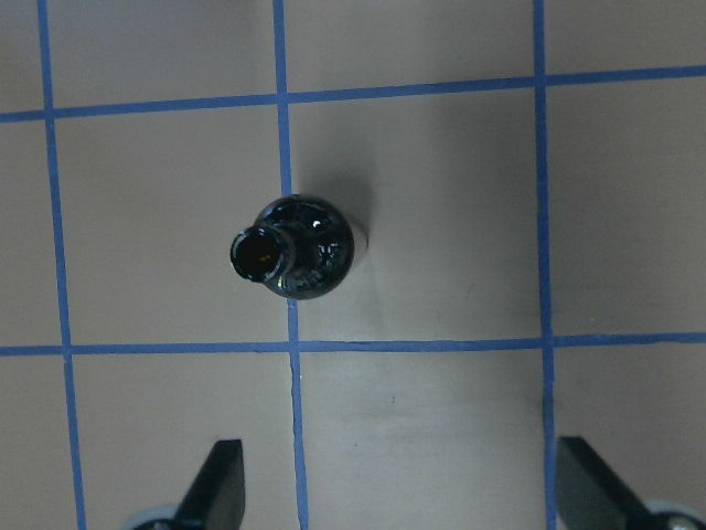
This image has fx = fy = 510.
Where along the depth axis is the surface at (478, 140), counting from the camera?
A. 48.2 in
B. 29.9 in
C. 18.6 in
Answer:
C
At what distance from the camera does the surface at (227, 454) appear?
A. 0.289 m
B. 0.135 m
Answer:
B
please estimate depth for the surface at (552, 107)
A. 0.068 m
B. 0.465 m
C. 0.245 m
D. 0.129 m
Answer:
B
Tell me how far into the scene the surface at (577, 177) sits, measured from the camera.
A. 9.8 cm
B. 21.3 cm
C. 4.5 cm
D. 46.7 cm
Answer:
D
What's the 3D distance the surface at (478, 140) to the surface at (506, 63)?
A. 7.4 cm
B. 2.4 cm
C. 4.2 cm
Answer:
A
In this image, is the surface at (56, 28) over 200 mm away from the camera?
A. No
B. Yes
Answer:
B
